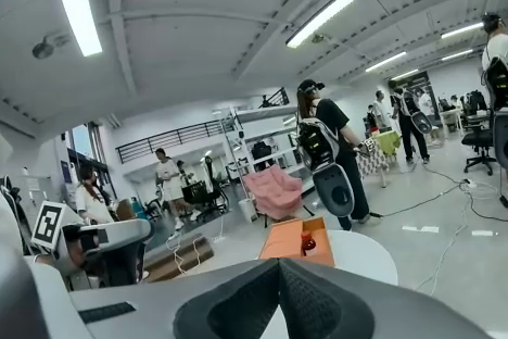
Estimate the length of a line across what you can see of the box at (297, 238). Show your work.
True span ≈ 23.2 cm
Endpoints: (268, 235), (327, 242)
Apparent span = √((327 − 268)² + (242 − 235)²) = 59 px
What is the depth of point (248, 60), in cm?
264.1
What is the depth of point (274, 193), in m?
2.510
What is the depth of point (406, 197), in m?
1.881
